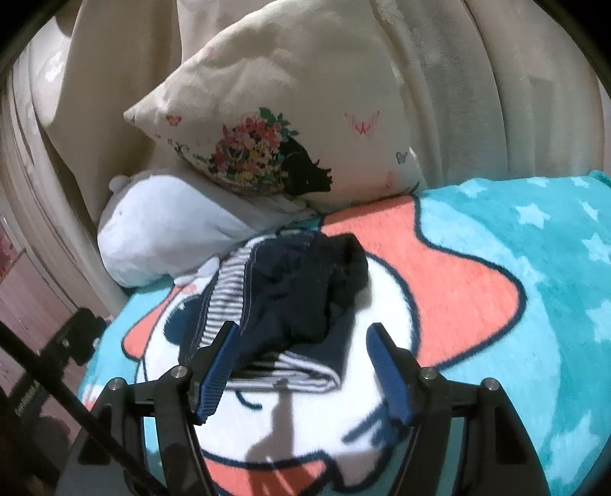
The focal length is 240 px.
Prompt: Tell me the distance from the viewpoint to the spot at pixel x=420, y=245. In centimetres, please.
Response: I'd say 22.6 centimetres.

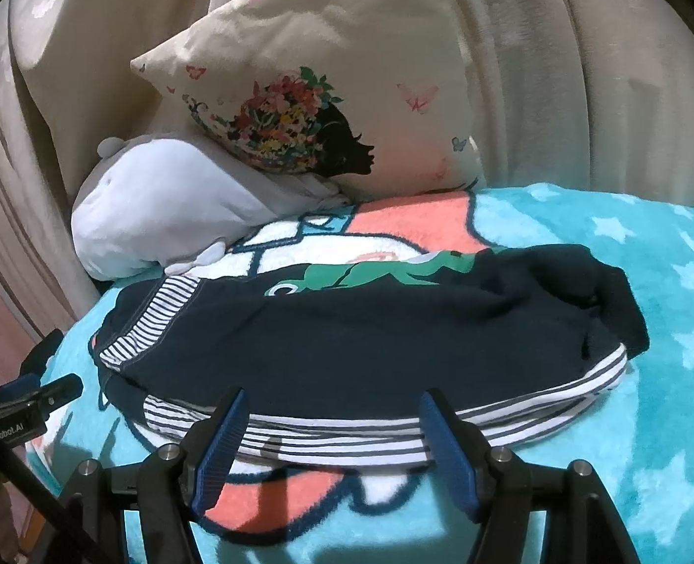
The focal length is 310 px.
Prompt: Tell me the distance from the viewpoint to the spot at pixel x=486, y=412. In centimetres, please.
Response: I'd say 11.0 centimetres.

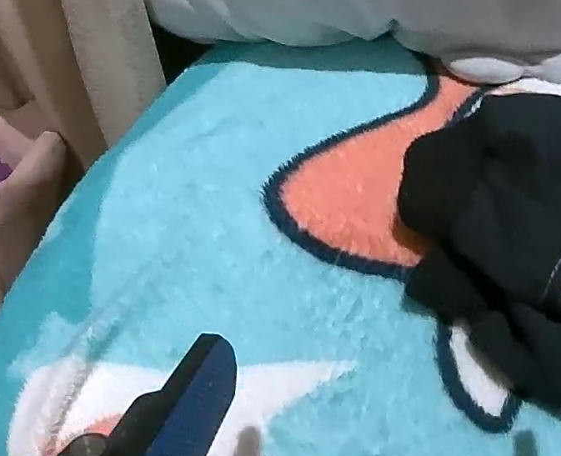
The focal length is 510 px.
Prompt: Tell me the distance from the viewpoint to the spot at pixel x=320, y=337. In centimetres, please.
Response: I'd say 19.4 centimetres.

